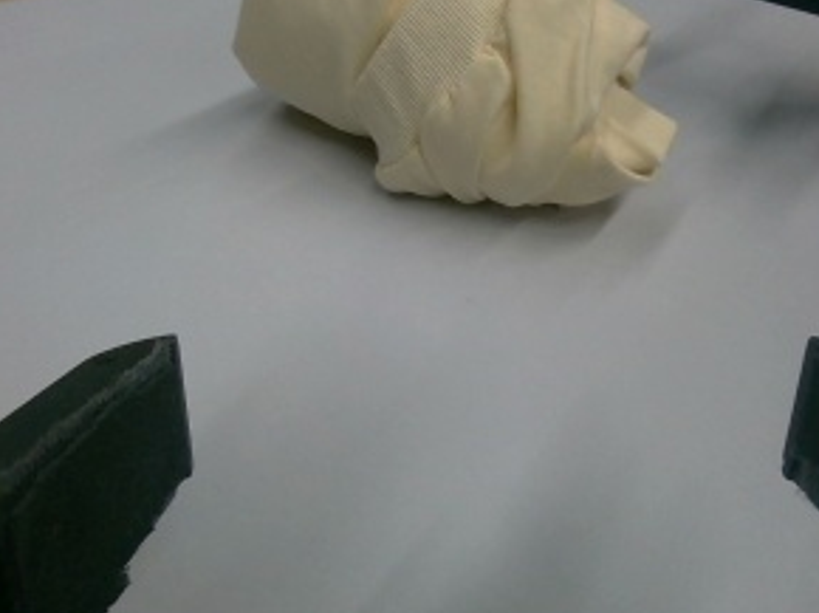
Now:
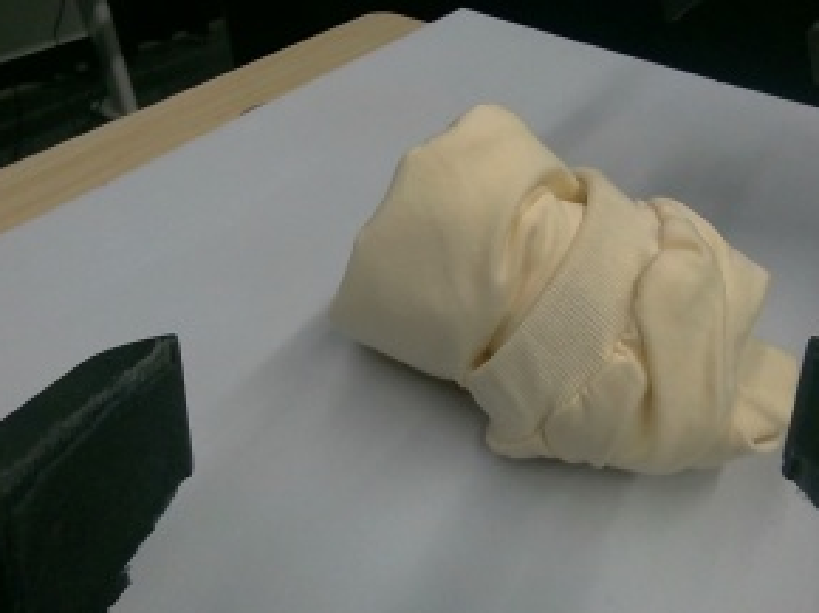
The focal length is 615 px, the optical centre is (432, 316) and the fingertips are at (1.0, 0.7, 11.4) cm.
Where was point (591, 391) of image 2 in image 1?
[458, 90]
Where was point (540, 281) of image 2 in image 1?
out of view
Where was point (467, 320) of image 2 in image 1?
[351, 25]
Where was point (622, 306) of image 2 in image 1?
[493, 12]
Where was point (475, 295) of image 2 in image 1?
out of view
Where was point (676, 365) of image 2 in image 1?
[540, 68]
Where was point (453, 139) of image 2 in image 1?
out of view
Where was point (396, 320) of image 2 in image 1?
[291, 36]
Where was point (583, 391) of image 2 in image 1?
[451, 90]
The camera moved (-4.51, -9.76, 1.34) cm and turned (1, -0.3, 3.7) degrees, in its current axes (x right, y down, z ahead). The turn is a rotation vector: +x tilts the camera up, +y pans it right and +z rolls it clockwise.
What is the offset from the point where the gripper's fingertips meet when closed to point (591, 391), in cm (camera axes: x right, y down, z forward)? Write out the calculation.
Same point in image 1: (458, 90)
Lens distortion: small
Without the rotation = (458, 90) rotated by (-1, 0.3, -3.7) degrees = (447, 101)
Disparity in y = 101 - 391 = -290 px
Pixels from centre = 101 - 316 = -215 px
Depth = (focal length * move down - pixels from centre * move ahead) / disparity = (615 * (-9.76) - (-215) * 1.34) / (-290) = (-6002.4 - (-288.1)) / (-290) = -5714.3 / (-290) = 19.7 cm
Right of the camera = (x - centre x) * depth / focal length = (591 - 432) * 19.7 / 615 = 5.1 cm
Down from the camera = (y - centre y) * depth / focal length = (391 - 316) * 19.7 / 615 = 2.4 cm
From the fingertips = (right, down, depth) - fingertips = (5.1, 2.4, 19.7) - (1.0, 0.7, 11.4) = (4.1, 1.7, 8.3) cm
Is that point where the fingertips would close? no
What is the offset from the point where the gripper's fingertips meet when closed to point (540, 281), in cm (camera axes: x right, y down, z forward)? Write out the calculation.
Same point in image 1: out of view, so can't triangulate
Estimated depth ≈ 19.7 cm
Right of the camera = (x - centre x) * depth / focal length = (540 - 432) * 19.7 / 615 = 3.5 cm
Down from the camera = (y - centre y) * depth / focal length = (281 - 316) * 19.7 / 615 = -1.1 cm
From the fingertips = (right, down, depth) - fingertips = (3.5, -1.1, 19.7) - (1.0, 0.7, 11.4) = (2.5, -1.8, 8.3) cm
Is that point where the fingertips would close? no
